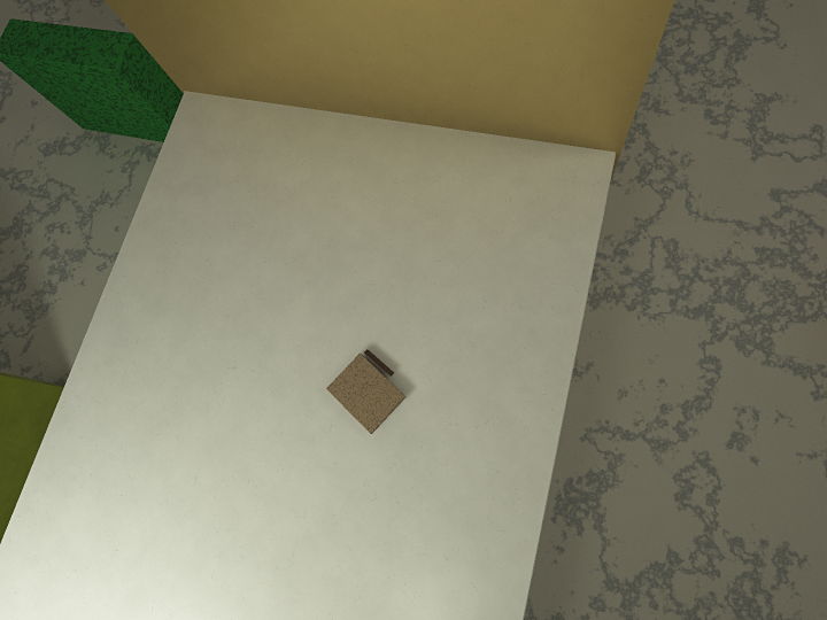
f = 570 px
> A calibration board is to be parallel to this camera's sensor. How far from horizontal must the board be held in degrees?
18°.
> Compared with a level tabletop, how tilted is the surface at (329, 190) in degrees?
0°.
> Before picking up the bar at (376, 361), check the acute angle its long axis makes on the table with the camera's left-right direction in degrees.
42°.
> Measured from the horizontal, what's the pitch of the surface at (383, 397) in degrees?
0°.
